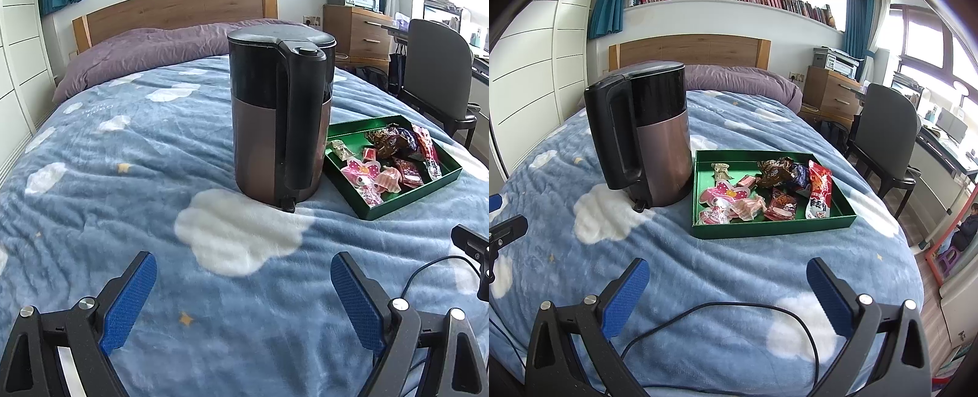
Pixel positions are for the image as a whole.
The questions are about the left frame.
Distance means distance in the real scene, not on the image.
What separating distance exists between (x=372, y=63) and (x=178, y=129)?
182.0cm

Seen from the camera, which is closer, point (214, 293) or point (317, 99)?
point (317, 99)

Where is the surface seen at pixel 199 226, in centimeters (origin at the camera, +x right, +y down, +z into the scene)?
(-6.2, 3.9, 31.8)

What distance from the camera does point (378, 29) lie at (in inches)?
51.35

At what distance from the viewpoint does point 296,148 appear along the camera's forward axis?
0.211 meters

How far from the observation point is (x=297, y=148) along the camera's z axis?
0.210 metres

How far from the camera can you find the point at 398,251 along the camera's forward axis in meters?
0.265

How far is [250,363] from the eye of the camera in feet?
0.643

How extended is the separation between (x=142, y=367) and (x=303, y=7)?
88.38 inches

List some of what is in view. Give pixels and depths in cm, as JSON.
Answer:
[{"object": "green tray", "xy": [413, 195], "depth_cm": 31.2}, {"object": "kettle", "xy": [281, 115], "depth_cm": 24.2}]

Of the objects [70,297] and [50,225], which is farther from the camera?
[50,225]

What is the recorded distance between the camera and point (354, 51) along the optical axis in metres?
1.425

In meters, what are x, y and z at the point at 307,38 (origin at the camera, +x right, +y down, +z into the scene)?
(0.064, -0.160, 0.191)

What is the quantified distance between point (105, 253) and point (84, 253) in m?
0.042

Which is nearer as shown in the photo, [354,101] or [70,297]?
[70,297]

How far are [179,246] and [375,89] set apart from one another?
0.821 m

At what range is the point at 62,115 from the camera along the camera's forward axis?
0.740 metres

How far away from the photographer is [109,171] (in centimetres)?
40.9
